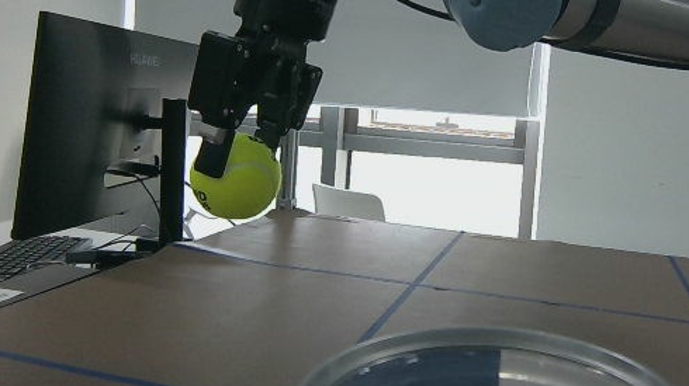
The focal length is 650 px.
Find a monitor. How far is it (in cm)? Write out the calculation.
Location: (103, 80)
Endpoints: (93, 226), (118, 27)
Size in pixels = √((118 − 93)² + (226 − 27)²) = 201 px
Physical size ≈ 32.5 cm
Depth = focal length × physical size ÷ size in pixels = 650 × 32.5 ÷ 201 = 105.1 cm
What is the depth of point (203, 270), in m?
0.918
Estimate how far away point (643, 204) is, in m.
2.507
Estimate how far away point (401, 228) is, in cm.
129.1
